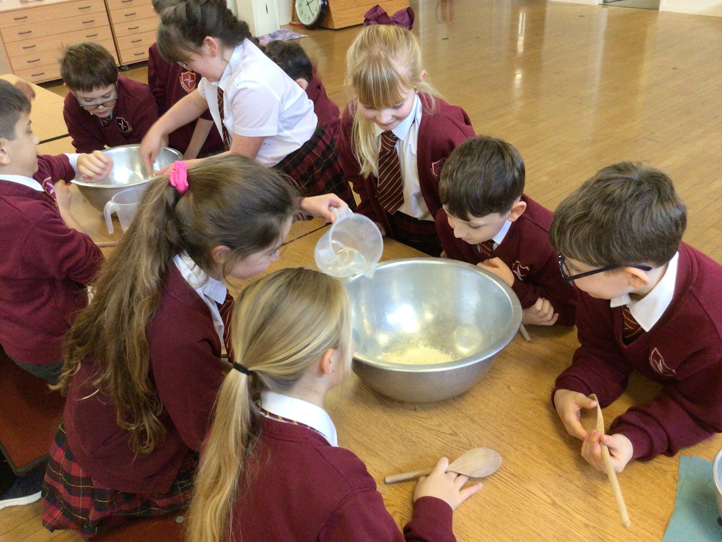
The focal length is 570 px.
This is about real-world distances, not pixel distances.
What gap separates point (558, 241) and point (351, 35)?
5.87 meters

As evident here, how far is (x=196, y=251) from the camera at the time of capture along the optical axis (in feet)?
3.19

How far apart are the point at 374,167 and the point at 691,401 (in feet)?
3.32

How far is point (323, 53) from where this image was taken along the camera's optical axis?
5.64 m

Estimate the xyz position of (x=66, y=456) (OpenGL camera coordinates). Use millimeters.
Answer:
(-641, -403, -1233)

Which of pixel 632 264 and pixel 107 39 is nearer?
pixel 632 264

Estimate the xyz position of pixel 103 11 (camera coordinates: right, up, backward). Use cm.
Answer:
(-245, 247, -540)

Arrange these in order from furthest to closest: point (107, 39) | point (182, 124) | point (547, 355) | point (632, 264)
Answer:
point (107, 39)
point (182, 124)
point (547, 355)
point (632, 264)

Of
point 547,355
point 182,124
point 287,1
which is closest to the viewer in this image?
point 547,355

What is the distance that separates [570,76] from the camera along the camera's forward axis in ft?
15.4

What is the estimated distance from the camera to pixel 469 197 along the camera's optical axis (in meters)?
1.21

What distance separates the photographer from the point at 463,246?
1437 mm

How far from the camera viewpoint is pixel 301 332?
0.79 m

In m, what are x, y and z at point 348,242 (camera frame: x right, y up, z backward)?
(-0.03, 0.06, -1.30)

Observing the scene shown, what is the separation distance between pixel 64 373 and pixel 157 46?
3.66 feet

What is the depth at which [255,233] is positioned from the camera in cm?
98

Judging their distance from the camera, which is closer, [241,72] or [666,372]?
[666,372]

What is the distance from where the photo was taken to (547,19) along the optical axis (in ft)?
21.0

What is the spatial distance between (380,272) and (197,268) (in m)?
0.40

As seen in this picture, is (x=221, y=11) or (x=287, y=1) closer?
(x=221, y=11)

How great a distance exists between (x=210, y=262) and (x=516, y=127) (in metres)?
3.34

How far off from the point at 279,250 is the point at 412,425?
0.57m

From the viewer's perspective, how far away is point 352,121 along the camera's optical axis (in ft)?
5.50
